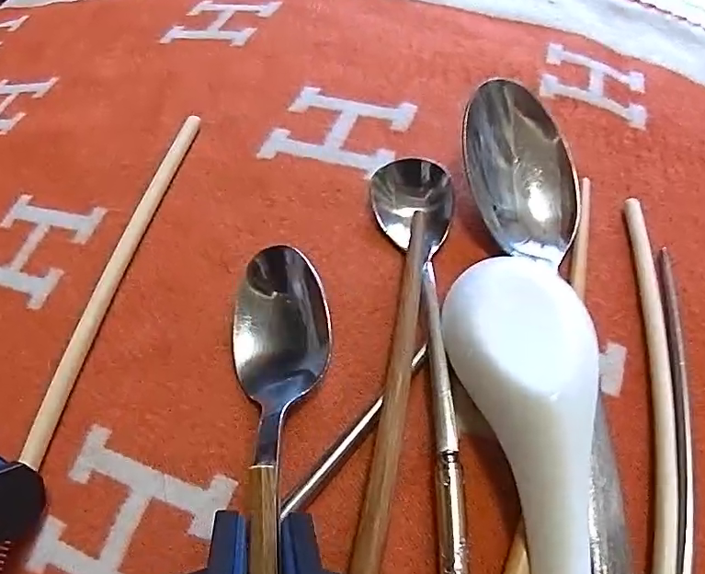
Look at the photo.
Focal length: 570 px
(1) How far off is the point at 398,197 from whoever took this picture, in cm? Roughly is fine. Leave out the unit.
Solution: 17
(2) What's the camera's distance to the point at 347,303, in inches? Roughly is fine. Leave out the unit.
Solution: 6
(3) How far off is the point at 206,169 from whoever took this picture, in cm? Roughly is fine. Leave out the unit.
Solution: 20
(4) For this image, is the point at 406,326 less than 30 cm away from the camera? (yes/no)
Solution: yes
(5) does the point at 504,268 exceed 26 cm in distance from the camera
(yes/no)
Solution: no
